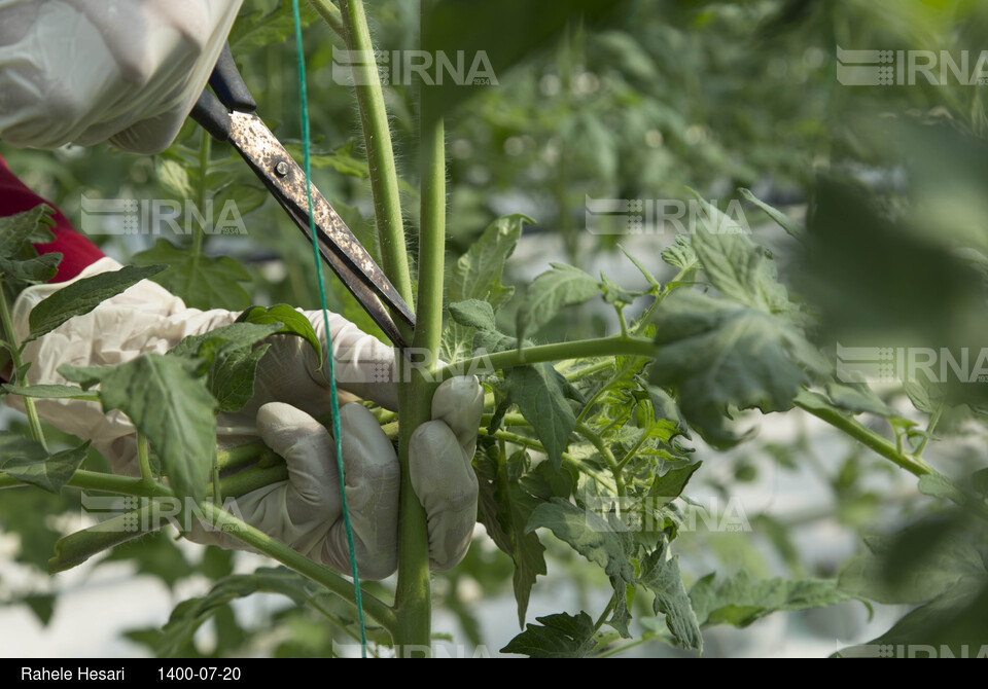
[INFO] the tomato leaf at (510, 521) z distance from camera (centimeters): 48.2
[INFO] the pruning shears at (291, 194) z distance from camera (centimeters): 44.8
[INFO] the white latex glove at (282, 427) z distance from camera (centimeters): 46.9
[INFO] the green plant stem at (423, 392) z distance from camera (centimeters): 44.7
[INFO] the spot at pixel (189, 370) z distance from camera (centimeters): 38.4
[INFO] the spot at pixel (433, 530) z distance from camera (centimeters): 45.8
